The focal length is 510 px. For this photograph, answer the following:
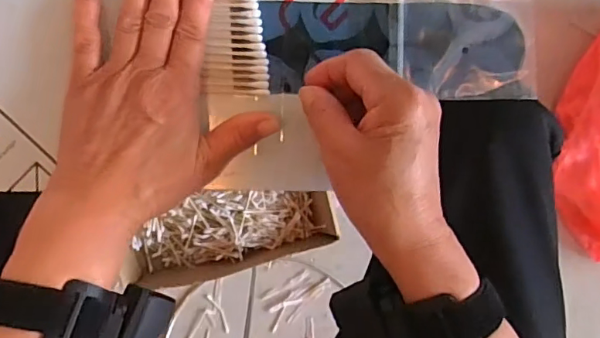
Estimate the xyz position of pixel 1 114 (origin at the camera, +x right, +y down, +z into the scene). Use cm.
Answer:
(-19.1, -3.5, 32.7)

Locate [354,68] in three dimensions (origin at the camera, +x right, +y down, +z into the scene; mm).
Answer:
(30, -56, 280)

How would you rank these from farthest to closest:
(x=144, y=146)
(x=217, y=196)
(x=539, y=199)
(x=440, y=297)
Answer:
(x=217, y=196) > (x=539, y=199) > (x=144, y=146) > (x=440, y=297)

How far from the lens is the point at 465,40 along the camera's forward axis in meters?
0.336

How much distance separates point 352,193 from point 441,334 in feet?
0.278

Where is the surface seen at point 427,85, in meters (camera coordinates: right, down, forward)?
(0.086, -0.056, 0.338)

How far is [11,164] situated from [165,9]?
0.141 meters

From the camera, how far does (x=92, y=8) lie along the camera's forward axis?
0.310 metres

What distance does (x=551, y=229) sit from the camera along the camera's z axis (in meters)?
0.327

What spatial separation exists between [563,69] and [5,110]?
0.755m

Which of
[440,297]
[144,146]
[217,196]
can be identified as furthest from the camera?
[217,196]

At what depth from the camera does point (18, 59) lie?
32.5 cm

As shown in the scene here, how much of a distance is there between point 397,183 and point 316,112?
0.066 m

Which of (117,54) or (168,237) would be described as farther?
(168,237)

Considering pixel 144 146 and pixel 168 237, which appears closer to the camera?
pixel 144 146

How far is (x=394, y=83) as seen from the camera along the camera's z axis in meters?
0.263

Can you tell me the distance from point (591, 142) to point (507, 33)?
1.605ft

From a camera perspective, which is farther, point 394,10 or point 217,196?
point 217,196

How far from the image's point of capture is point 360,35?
0.333m

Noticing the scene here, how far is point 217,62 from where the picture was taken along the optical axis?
1.084ft

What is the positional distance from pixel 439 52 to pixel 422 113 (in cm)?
9.6

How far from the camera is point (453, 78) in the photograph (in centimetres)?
33.8

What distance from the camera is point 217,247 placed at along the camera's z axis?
768mm
